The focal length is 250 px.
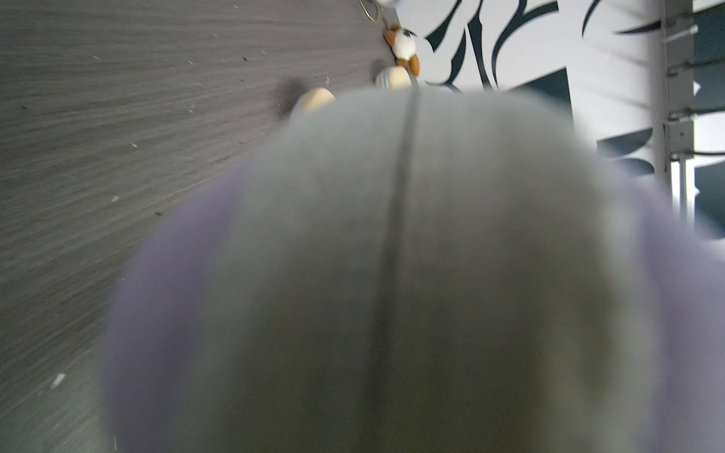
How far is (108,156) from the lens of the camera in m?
0.189

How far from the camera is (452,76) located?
26.14 inches

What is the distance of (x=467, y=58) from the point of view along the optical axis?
0.629 meters

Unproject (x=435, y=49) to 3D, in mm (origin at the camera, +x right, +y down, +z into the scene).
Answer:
(170, -409, 657)

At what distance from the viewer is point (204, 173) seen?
23.9 cm

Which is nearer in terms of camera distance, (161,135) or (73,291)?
(73,291)

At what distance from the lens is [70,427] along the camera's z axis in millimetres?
162

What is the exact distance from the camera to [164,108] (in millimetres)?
220

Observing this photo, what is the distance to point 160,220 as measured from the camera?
0.685ft

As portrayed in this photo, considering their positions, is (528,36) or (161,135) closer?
(161,135)

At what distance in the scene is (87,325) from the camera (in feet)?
0.565

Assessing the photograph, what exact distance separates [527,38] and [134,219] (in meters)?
0.734

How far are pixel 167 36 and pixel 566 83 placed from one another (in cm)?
70.0

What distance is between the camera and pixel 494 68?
609 mm

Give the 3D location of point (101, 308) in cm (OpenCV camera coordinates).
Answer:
(-18.9, 6.0, 17.8)

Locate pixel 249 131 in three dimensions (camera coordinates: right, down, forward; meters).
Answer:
(-0.131, -0.089, 0.277)

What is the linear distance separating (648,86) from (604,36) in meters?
0.124

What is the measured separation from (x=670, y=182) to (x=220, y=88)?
0.832m

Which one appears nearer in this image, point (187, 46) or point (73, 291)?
point (73, 291)

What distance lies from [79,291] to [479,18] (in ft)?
2.537

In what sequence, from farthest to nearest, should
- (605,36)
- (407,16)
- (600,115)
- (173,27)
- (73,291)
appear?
1. (407,16)
2. (600,115)
3. (605,36)
4. (173,27)
5. (73,291)

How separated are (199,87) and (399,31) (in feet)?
1.474

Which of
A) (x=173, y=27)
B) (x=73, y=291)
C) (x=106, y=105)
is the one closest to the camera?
(x=73, y=291)
